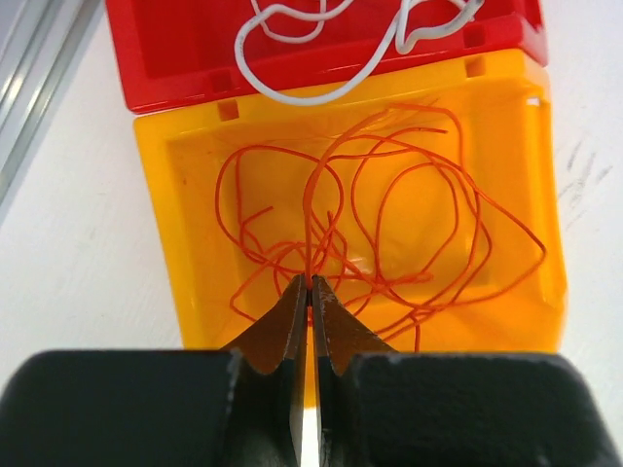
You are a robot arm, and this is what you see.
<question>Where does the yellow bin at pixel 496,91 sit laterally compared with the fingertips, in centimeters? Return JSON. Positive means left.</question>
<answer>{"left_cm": -7.4}</answer>
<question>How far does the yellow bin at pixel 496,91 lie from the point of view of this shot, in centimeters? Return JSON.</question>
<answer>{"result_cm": 15.1}</answer>
